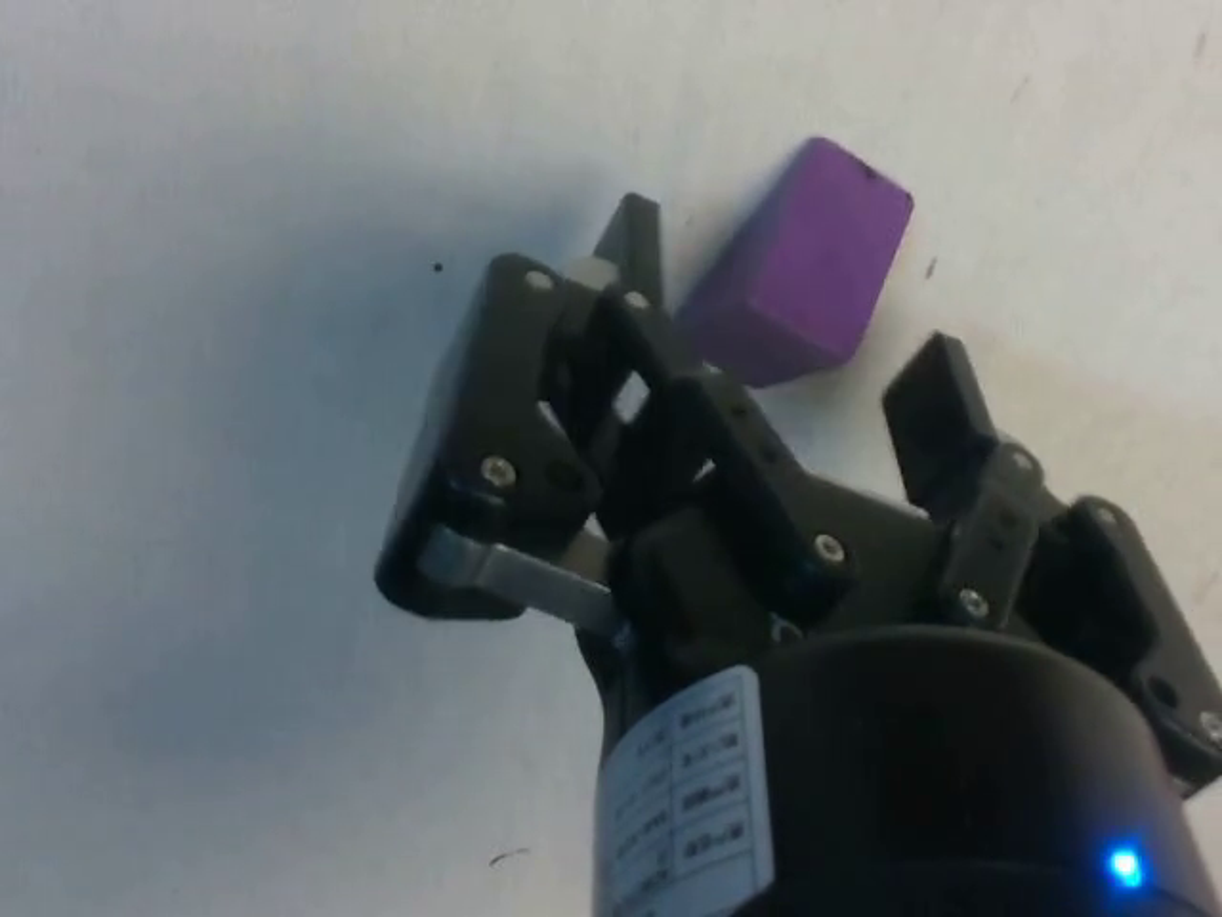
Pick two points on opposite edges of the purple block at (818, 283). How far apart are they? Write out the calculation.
Real span ≈ 3.3 cm
Endpoints: (740, 231), (869, 317)
Span in the image = √((869 - 740)² + (317 - 231)²) = 155 px
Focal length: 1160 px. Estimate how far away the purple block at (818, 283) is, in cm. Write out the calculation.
Distance = focal length · real span / span in the image = 1160 · 3.3 / 155 = 24.7 cm
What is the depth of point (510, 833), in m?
0.38
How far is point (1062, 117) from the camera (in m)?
0.24
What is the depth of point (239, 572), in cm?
31.3
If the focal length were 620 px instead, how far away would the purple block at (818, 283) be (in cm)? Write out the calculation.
Distance = focal length · real span / span in the image = 620 · 3.3 / 155 = 13.2 cm
